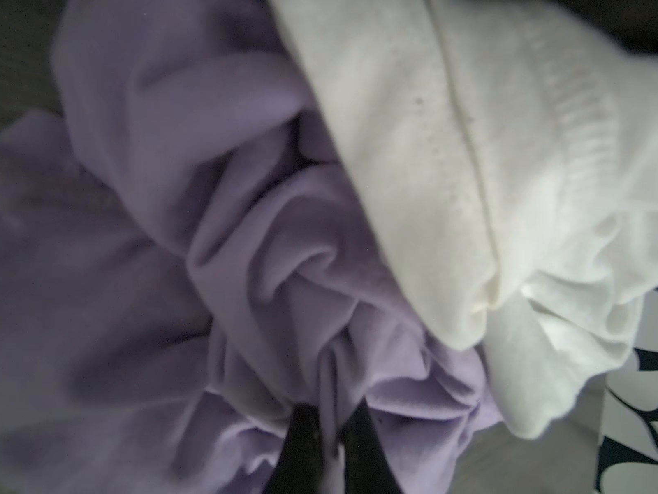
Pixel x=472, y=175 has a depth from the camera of 5.3 cm.
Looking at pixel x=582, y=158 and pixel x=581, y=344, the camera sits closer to pixel x=582, y=158.
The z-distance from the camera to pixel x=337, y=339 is 8.5 cm.
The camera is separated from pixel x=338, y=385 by 8.0 cm.
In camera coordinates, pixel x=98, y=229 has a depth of 8.0 cm.
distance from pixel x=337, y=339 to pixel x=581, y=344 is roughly 9.3 cm
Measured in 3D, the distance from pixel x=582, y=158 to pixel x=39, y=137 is 13.1 cm.
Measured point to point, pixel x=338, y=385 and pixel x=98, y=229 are 8.2 cm apart.
